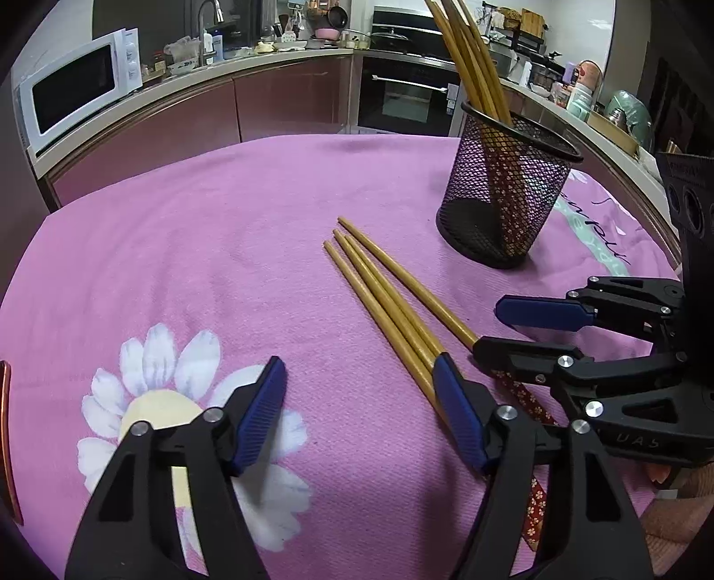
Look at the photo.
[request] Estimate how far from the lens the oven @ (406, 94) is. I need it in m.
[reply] 1.634 metres or so.
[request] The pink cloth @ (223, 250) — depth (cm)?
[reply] Close to 15.8 centimetres.
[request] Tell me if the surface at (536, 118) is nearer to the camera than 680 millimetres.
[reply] Nope.
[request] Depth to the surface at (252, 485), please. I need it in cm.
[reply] Approximately 8.1 centimetres.
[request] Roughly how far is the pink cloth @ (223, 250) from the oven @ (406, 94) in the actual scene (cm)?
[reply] Estimated: 208.6 centimetres.
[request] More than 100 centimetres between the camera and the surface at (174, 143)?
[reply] Nope.
